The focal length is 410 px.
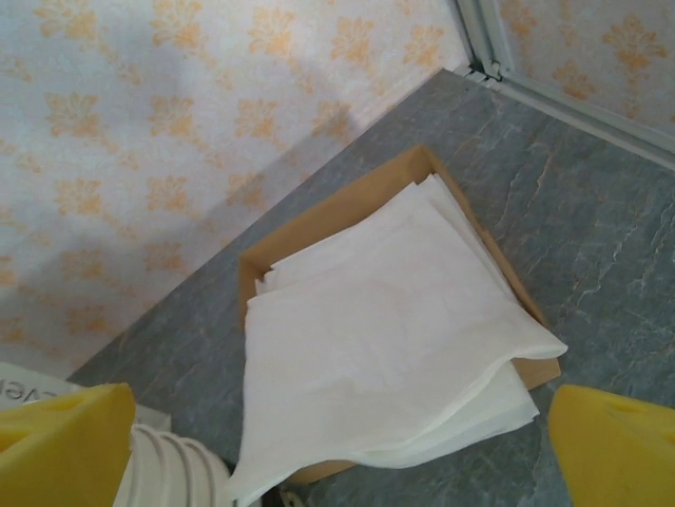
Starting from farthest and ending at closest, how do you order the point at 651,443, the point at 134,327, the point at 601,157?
the point at 134,327 → the point at 601,157 → the point at 651,443

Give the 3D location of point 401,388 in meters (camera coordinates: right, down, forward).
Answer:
(0.036, 0.084, 0.251)

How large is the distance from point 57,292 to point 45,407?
1.778 feet

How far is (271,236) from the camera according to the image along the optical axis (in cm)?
40.7

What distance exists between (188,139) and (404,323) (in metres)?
0.336

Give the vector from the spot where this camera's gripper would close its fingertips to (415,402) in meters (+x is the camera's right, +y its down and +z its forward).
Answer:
(0.041, 0.051, 0.138)

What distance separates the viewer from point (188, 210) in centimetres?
52.4

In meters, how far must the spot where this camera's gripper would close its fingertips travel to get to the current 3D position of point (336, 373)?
0.198

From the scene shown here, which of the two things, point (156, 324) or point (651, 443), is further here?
point (156, 324)

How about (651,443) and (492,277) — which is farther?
(492,277)

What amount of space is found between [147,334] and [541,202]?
1.593 feet

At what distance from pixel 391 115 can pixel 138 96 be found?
0.294m

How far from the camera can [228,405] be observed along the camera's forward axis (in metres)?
0.396

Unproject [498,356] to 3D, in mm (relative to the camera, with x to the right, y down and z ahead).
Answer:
(82, 56, 216)

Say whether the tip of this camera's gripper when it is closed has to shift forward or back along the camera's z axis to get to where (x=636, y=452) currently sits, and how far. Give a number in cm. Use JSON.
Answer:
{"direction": "back", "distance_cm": 2.6}

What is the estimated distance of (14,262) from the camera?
48.3 centimetres

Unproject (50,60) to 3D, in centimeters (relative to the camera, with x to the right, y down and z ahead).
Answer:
(-27.5, -17.8, 38.5)

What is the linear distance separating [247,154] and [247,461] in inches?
14.44

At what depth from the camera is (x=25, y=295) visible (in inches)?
20.14

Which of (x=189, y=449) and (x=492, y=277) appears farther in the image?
(x=492, y=277)

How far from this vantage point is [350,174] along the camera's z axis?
498 millimetres

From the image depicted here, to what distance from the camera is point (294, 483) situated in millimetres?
314

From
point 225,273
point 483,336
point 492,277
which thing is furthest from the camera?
point 225,273

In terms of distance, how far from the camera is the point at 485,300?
285 mm

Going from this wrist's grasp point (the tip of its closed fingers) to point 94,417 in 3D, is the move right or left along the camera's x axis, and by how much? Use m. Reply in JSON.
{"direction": "left", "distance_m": 0.048}

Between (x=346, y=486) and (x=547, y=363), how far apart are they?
16.5cm

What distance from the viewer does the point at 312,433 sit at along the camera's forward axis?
23.5 cm
